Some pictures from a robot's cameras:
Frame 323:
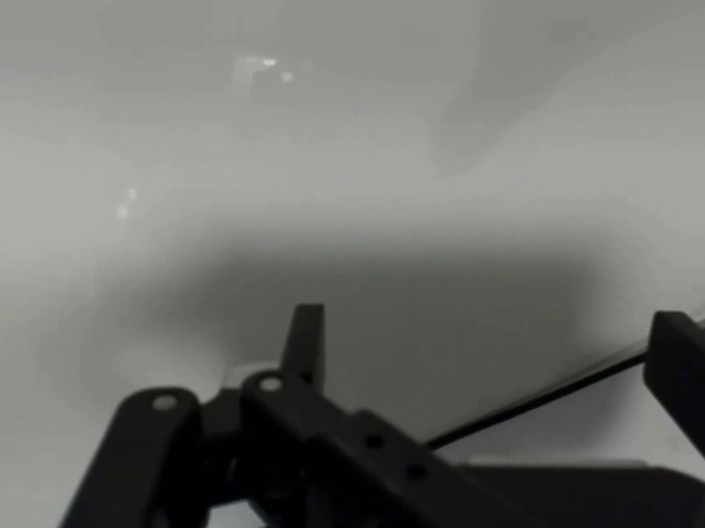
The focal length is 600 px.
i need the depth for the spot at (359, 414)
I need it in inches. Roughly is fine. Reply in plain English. Depth: 4 in.
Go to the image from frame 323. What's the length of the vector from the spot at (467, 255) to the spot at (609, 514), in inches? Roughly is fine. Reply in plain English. Looks like 5 in.
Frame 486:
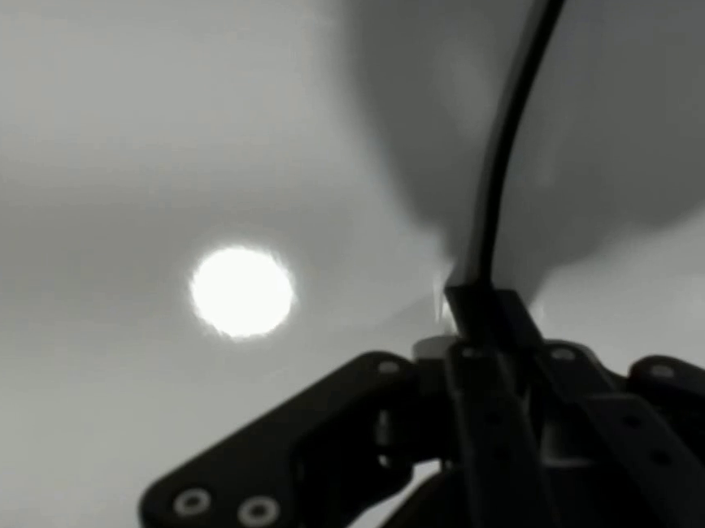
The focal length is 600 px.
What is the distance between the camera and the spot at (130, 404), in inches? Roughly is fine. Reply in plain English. I'd estimate 8 in.
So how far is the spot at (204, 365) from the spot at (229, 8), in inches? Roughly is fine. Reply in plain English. About 4 in apart.
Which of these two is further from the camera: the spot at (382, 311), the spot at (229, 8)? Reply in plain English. It's the spot at (382, 311).
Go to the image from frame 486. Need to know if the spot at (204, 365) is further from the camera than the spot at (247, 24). yes
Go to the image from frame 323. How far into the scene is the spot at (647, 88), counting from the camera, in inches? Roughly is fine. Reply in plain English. It's 7 in away.
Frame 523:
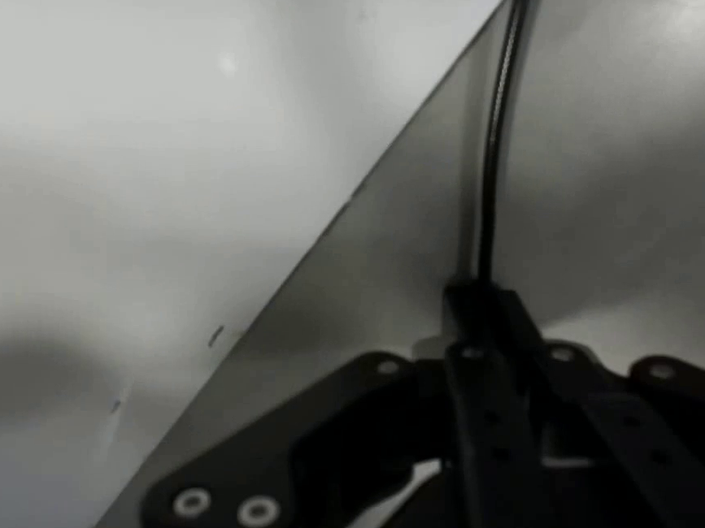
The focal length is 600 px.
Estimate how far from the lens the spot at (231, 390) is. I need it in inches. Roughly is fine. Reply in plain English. 7 in, roughly.
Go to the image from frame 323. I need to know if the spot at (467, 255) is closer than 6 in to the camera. no
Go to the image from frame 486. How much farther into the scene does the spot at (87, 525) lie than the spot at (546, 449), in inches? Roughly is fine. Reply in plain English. Around 5 in, I think.
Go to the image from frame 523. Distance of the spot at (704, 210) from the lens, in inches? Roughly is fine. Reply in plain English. About 7 in.
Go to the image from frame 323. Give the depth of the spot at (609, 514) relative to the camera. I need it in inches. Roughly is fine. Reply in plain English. The camera is 3 in from the spot at (609, 514).
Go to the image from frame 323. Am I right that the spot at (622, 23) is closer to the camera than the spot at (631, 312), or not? yes
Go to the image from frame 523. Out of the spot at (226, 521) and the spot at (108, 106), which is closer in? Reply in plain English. The spot at (226, 521) is closest.
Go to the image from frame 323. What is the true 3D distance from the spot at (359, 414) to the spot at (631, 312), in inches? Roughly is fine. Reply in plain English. 7 in or so.
